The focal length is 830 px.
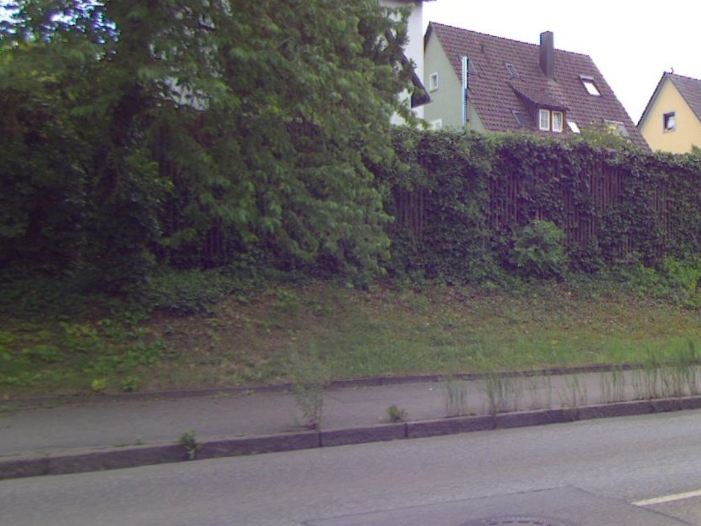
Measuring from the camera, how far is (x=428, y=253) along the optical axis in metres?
15.9

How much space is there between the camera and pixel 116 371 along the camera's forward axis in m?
10.3

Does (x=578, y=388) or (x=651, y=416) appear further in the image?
(x=578, y=388)

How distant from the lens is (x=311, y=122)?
1269 centimetres

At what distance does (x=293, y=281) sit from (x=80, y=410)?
5.82 m

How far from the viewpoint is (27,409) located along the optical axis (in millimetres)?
8955

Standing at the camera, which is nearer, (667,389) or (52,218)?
(667,389)

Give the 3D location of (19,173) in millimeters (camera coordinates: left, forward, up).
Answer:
(4388, 12312, 1171)

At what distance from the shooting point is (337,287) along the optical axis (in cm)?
1421

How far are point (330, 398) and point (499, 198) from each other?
332 inches

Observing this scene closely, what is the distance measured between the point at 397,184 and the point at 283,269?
2.88 meters

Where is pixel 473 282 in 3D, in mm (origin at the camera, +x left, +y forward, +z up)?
(-2312, 15303, -342)

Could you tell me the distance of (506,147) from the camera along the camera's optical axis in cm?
1668

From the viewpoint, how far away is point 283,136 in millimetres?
11284

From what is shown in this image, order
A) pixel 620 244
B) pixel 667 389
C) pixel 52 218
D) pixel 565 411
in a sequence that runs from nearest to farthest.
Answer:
pixel 565 411 → pixel 667 389 → pixel 52 218 → pixel 620 244

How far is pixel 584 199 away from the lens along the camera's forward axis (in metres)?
17.4

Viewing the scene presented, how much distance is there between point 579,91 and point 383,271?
1199 inches

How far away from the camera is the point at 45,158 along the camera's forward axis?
11892mm

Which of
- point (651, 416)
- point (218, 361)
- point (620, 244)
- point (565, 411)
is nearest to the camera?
point (651, 416)

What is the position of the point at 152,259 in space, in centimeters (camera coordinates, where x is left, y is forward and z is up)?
(302, 1381, 6)

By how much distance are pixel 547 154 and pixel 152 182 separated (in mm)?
8328

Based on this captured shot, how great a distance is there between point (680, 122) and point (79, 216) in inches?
1689

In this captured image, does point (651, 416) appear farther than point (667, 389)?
No
